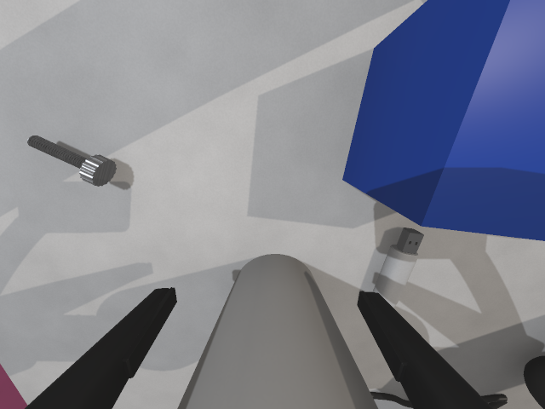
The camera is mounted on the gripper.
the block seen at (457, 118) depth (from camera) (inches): 1.7
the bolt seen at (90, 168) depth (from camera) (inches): 3.5
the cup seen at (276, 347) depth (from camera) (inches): 2.3
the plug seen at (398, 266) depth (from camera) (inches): 4.3
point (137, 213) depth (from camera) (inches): 4.4
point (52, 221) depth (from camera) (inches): 4.5
